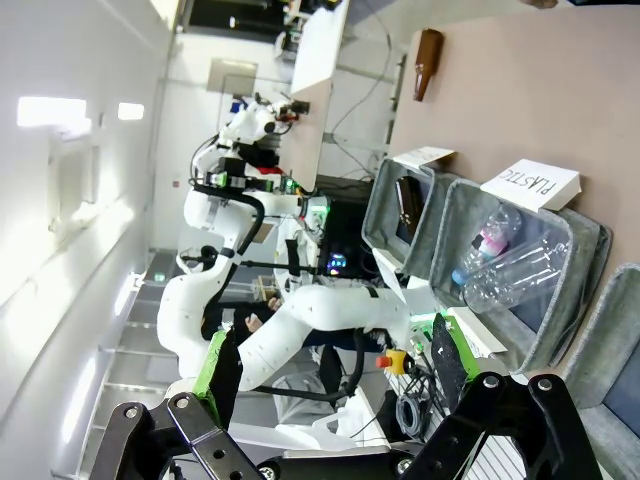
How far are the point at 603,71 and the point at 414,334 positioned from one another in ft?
2.42

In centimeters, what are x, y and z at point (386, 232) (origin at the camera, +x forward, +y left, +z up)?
(86.5, -17.6, 4.3)

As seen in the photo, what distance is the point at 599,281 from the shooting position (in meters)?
0.36

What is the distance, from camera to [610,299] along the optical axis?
11.07 inches

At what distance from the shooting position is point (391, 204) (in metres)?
0.84

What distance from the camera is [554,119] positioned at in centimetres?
43.2

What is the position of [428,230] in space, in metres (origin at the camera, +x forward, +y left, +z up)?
(0.624, -0.204, 0.035)

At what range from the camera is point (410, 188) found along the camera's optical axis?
0.76 metres

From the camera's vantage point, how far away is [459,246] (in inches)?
23.67

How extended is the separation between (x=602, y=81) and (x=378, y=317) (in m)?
0.70

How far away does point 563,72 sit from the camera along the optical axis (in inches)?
15.65

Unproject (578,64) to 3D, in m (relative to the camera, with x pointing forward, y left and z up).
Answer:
(0.367, -0.377, 0.264)

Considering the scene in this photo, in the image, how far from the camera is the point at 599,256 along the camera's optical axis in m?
0.36

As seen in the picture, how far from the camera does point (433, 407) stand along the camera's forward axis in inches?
31.69
